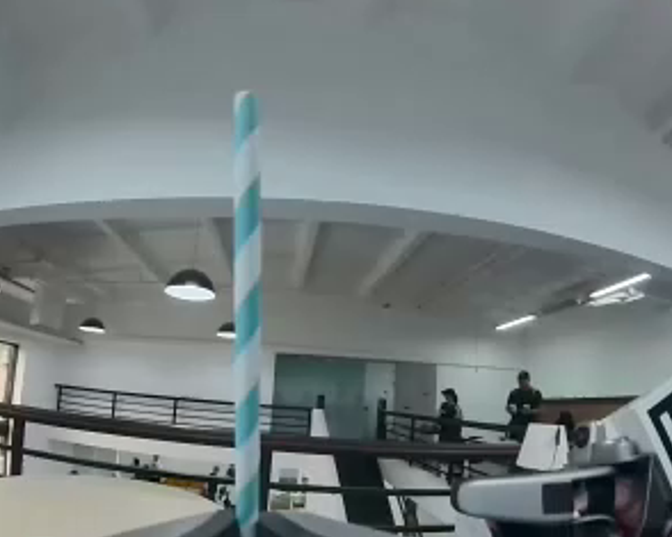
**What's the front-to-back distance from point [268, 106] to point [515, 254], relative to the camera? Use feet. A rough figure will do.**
11 feet

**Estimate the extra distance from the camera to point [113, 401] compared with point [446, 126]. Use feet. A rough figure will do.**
12 feet

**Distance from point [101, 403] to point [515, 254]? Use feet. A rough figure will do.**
27 feet

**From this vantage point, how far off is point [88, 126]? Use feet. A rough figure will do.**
6 feet

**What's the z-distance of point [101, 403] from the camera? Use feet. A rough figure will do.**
19 feet

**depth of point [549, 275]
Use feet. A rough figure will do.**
19 feet

